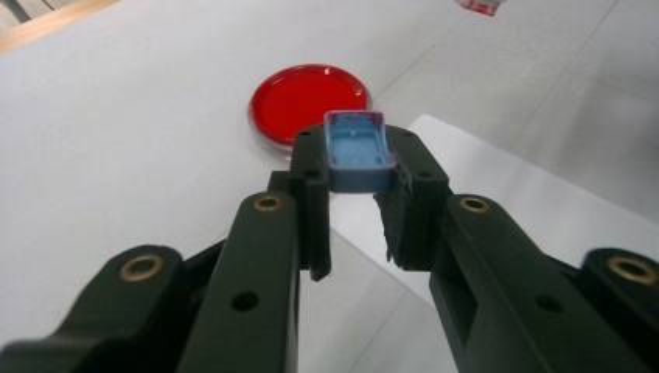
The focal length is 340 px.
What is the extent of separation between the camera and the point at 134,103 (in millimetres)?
249

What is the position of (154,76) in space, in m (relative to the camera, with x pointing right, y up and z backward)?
(-0.139, 0.087, -0.266)

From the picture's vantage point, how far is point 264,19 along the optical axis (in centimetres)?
30.9

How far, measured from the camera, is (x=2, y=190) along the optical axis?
206 mm

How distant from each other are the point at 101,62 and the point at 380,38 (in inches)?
9.24

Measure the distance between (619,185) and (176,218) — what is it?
0.247 m

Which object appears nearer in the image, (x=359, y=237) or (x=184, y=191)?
(x=359, y=237)

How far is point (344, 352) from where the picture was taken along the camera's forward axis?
0.475 feet

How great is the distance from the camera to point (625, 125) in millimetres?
212

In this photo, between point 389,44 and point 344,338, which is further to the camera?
point 389,44

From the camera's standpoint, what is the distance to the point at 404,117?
22.6cm

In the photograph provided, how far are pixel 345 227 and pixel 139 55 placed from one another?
24.2cm

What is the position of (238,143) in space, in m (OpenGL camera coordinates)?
(-0.059, 0.028, -0.220)

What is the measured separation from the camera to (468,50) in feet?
0.871

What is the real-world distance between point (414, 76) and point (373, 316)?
17.6 centimetres

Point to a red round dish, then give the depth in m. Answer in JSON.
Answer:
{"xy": [308, 98], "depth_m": 0.222}

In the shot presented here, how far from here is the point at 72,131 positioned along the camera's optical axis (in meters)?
0.234

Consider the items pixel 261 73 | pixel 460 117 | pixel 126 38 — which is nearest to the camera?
pixel 460 117
